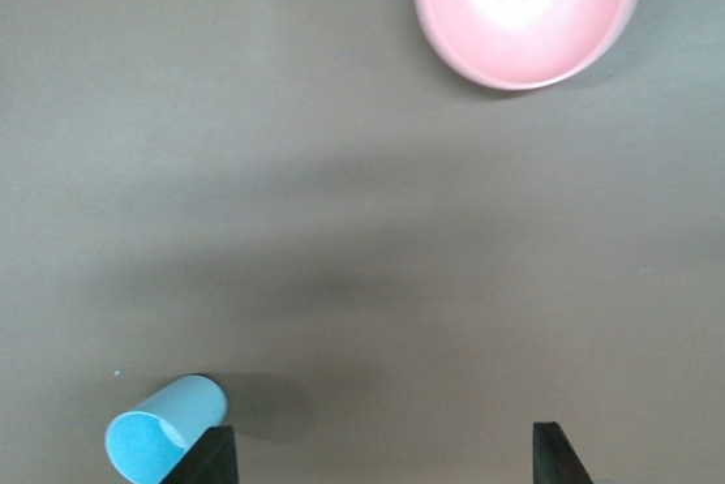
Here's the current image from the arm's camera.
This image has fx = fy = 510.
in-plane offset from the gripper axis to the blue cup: left 23.3cm, down 14.9cm
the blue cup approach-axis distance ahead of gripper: 28.3cm
